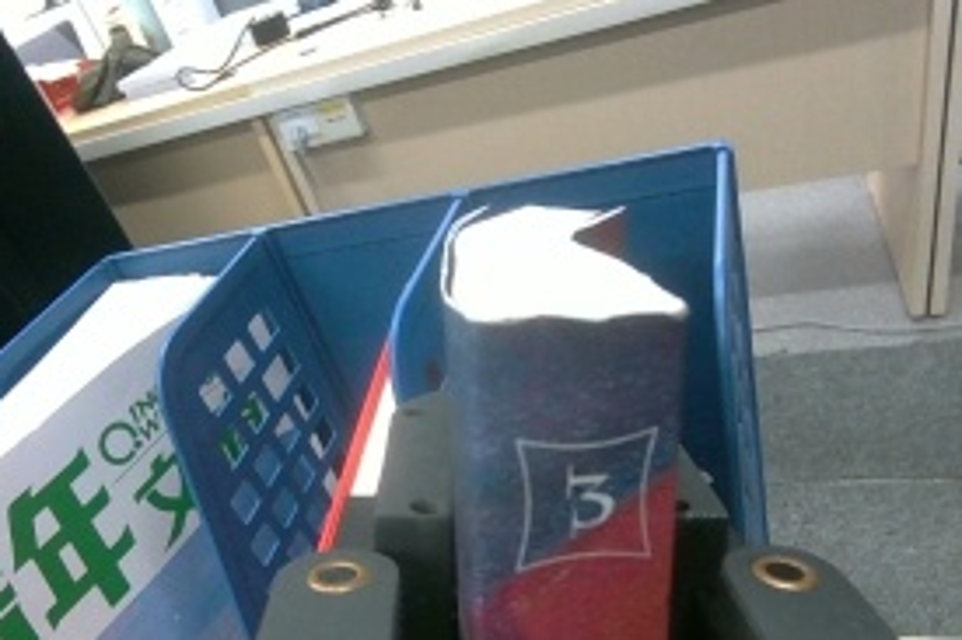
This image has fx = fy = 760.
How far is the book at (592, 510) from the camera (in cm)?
6.7
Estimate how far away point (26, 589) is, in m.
0.25
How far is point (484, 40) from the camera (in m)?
1.31
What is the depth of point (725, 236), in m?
0.18
